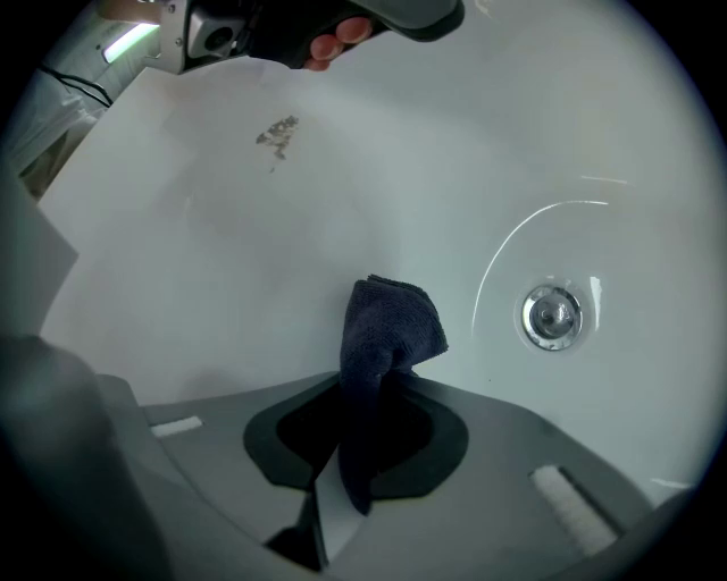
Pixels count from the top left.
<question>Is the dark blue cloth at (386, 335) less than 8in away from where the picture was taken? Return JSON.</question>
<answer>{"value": true}</answer>
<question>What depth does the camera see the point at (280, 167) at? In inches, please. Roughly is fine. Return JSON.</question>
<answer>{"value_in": 4}</answer>
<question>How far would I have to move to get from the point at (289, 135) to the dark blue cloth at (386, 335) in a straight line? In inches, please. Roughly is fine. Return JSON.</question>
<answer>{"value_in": 6}</answer>
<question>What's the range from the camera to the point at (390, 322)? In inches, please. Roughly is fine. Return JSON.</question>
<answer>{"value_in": 4}</answer>
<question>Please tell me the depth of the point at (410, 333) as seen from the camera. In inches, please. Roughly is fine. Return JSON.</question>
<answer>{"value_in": 4}</answer>
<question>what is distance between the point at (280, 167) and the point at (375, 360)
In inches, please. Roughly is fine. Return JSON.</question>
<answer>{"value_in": 6}</answer>
